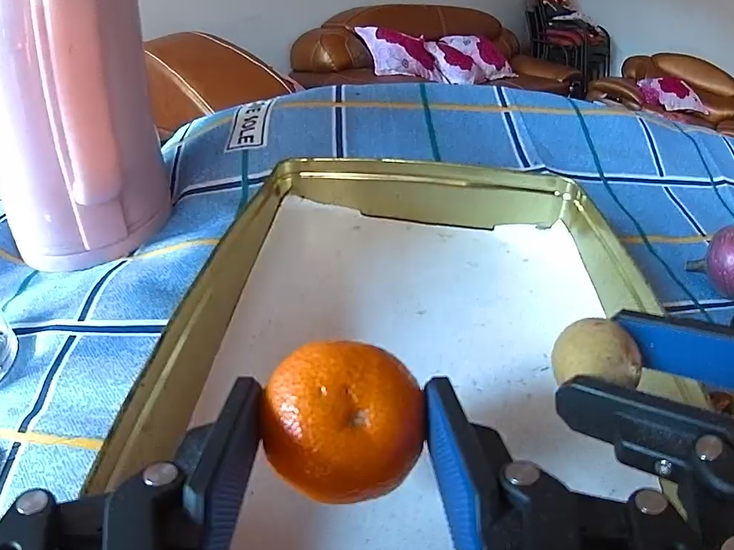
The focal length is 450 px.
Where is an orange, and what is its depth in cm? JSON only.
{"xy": [342, 420], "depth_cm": 10.1}
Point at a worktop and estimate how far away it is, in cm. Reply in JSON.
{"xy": [502, 128], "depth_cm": 36.3}
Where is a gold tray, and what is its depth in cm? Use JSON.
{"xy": [202, 303], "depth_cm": 18.0}
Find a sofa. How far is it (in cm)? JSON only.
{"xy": [417, 18], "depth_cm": 259.1}
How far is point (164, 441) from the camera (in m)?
0.146
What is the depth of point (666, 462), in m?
0.076
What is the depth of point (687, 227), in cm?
29.7
